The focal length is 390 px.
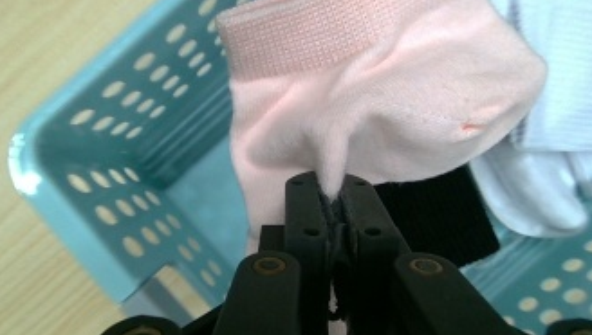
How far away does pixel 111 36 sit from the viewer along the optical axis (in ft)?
0.686

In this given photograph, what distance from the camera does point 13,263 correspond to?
0.208 m

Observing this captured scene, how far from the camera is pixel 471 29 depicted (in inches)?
4.54

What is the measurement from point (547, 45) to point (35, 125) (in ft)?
0.697

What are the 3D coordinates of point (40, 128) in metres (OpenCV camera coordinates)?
(-0.084, -0.013, 0.128)

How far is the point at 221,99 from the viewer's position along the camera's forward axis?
208mm

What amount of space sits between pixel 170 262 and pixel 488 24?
140mm

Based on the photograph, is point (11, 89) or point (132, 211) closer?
point (132, 211)

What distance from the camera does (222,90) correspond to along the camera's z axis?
0.208 meters

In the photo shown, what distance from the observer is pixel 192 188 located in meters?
0.210

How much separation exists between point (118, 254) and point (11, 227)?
12.1 centimetres

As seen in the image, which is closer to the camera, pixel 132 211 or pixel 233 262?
pixel 132 211

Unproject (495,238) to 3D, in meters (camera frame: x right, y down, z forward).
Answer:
(0.105, 0.038, 0.204)

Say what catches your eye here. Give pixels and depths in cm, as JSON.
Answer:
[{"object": "pale pink sock", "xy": [378, 105], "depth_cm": 11.1}]

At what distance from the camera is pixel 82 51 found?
20.9 cm

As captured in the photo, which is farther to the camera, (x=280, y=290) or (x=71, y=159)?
(x=71, y=159)

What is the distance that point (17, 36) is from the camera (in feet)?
0.679

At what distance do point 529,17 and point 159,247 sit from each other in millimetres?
190
